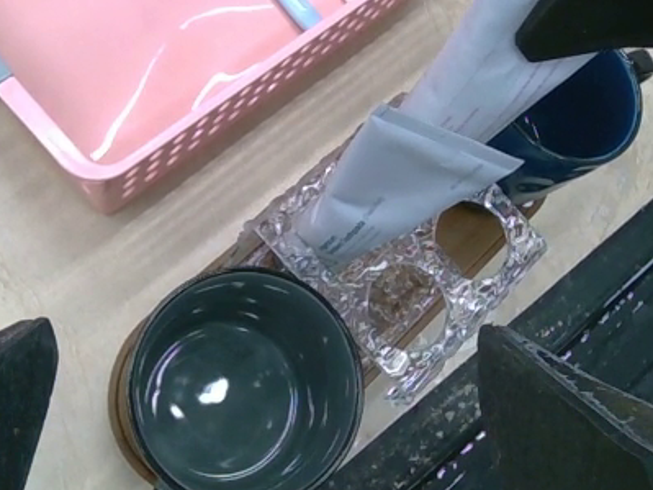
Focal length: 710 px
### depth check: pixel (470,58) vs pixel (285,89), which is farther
pixel (285,89)

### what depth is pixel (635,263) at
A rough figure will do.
47 cm

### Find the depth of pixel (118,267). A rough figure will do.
38 cm

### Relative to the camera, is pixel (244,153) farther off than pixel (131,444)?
yes

